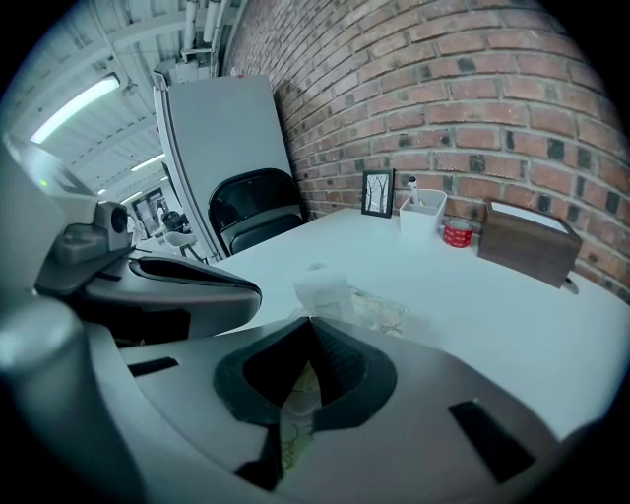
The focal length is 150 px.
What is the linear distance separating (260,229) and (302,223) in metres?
0.230

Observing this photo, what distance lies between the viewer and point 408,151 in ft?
1.077

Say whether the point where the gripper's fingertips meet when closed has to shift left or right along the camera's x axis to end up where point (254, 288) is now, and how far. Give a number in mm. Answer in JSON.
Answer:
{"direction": "left", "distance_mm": 37}

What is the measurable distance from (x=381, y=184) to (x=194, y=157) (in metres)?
0.737

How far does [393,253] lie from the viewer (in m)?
0.286

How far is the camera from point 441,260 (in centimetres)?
22.9

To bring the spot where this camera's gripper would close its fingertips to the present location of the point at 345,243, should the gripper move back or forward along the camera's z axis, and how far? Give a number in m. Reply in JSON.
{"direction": "forward", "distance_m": 0.260}

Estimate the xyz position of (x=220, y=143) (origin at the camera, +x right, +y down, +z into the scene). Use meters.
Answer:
(-0.401, -0.452, 0.508)

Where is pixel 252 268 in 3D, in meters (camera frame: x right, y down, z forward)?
(-0.154, 0.055, 0.359)

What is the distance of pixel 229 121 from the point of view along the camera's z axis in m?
0.493

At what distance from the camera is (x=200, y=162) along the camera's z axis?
0.488 metres

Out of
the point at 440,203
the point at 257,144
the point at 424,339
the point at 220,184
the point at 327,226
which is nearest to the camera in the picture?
the point at 424,339

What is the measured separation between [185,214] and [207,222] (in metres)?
0.102

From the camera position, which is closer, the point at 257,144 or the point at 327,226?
the point at 327,226

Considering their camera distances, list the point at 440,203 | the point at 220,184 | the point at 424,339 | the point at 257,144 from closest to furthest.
the point at 424,339 → the point at 440,203 → the point at 220,184 → the point at 257,144

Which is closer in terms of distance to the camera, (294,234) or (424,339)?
(424,339)

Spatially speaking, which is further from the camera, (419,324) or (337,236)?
(337,236)

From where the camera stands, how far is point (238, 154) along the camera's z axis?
0.566 meters

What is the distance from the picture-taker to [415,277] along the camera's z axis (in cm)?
21.7

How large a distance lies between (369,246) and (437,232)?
17.7cm

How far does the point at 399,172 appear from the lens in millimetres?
382

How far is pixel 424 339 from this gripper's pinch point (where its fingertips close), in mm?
151

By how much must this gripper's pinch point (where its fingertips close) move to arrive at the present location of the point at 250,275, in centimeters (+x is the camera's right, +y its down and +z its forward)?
(-14.1, 1.4, 22.7)

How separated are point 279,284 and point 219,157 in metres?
0.625

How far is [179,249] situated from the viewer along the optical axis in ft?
4.059

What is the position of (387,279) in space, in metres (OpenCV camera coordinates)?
(0.126, 0.055, 0.232)

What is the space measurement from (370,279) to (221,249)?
0.640 meters
